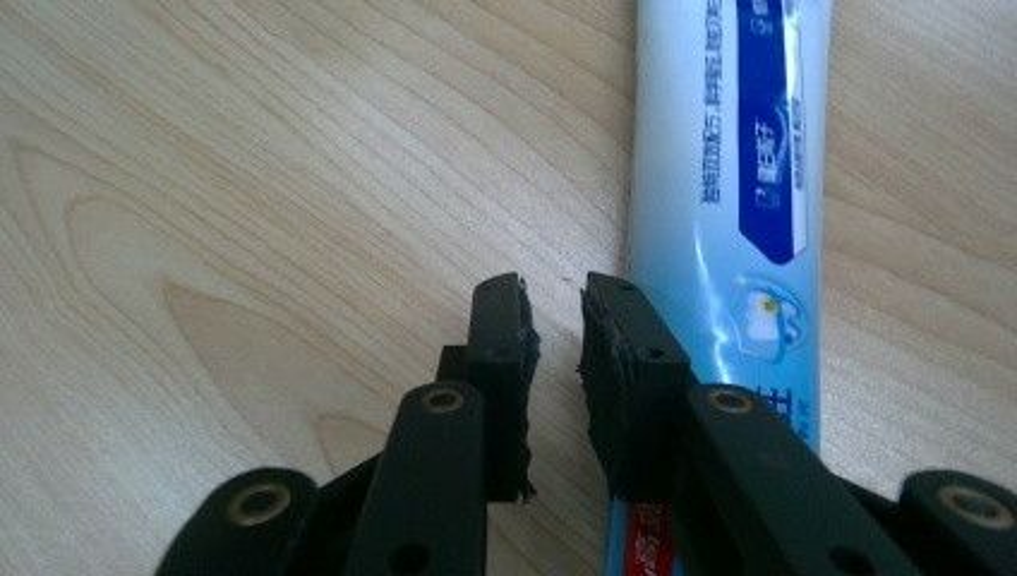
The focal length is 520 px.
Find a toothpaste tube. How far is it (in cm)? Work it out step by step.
Position in the image: (725, 234)
Opposite edges: (632, 219), (819, 224)
Size in pixels = √((819 − 632)² + (224 − 219)²) = 187 px
Actual size ≈ 3.9 cm
Distance from the camera = focal length × actual size / size in pixels = 520 × 3.9 / 187 = 10.8 cm
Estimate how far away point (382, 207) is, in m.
0.14
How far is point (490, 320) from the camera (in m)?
0.09
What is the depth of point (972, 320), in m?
0.12
